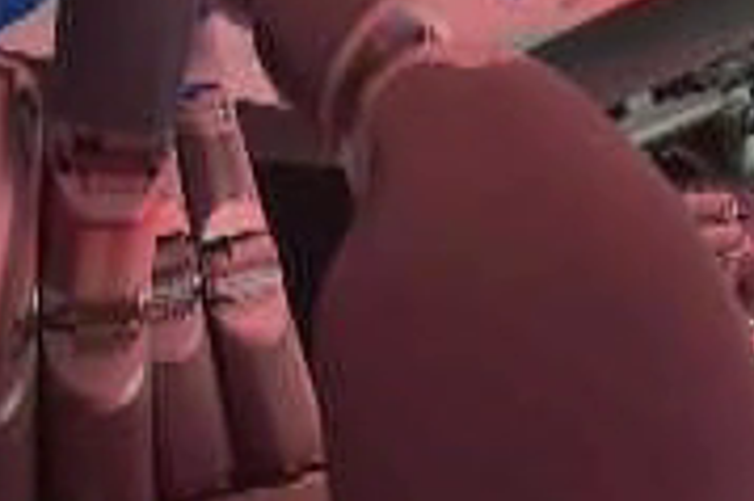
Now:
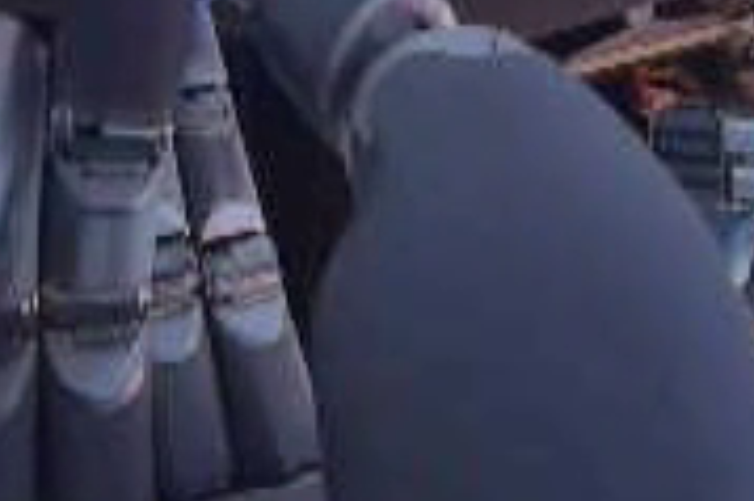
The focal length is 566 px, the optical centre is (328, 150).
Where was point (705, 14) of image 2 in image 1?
[701, 91]
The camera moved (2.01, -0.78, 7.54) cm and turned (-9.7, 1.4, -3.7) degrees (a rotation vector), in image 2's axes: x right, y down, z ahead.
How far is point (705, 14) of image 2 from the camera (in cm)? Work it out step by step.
Match in image 1: (701, 91)
Lens distortion: too large to triangulate
Depth: about 131.9 cm
